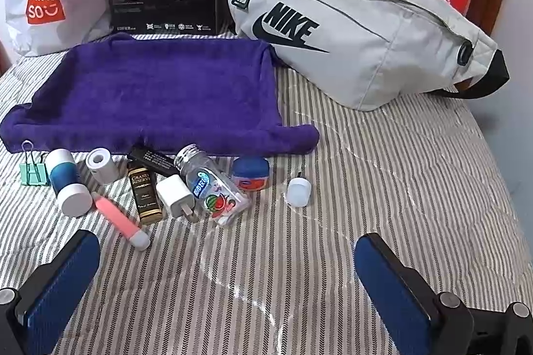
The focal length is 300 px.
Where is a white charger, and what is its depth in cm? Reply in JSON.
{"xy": [174, 193], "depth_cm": 27.3}
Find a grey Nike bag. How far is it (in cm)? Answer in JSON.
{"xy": [339, 12], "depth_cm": 33.6}
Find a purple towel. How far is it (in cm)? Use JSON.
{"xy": [117, 92], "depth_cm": 41.1}
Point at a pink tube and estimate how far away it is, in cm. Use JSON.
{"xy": [139, 239], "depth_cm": 25.3}
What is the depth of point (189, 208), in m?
0.270
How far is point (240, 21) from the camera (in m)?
0.481
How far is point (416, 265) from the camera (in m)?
0.238
